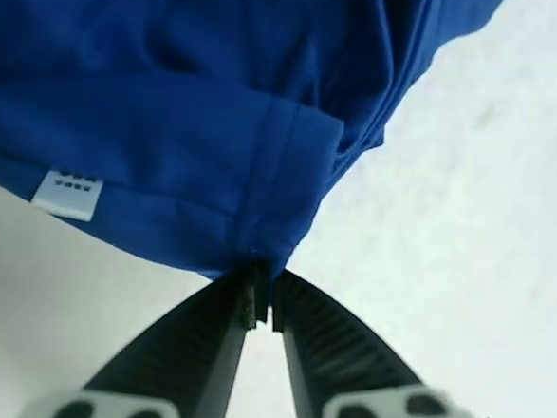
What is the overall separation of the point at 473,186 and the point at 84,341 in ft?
0.56

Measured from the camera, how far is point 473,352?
17.9 centimetres

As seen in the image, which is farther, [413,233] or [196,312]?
[413,233]

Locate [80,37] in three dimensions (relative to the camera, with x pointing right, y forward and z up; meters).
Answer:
(-0.058, 0.129, 0.051)

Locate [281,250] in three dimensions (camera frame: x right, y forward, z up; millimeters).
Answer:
(1, 141, -14)

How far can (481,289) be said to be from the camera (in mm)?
167

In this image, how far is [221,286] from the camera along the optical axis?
0.12 m

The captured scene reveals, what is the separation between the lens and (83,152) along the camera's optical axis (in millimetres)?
138

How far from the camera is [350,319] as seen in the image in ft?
0.35

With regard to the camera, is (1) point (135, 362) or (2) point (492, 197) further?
(2) point (492, 197)

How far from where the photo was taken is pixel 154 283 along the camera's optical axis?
17.4cm

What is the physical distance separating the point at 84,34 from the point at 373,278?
0.423 ft

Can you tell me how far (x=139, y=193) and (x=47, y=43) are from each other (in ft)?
0.17

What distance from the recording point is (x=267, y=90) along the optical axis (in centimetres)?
13.3

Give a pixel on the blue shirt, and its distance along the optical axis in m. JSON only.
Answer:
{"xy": [214, 109], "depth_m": 0.134}

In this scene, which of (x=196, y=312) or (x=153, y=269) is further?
(x=153, y=269)

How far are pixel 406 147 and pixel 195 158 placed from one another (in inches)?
2.81

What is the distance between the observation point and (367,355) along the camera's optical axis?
9.2 cm
